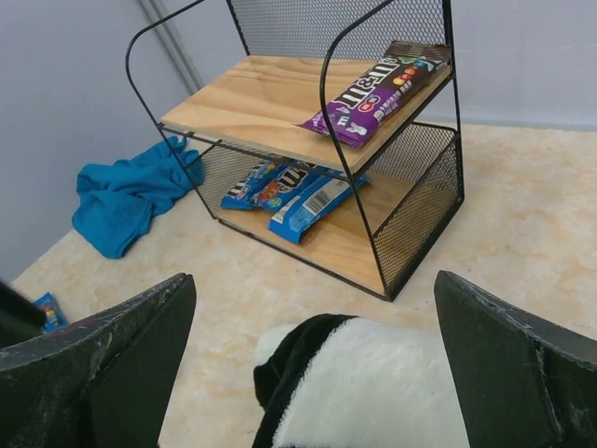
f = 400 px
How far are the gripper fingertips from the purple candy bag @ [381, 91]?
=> 0.220 metres.
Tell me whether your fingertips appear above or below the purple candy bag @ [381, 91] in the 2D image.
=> Below.
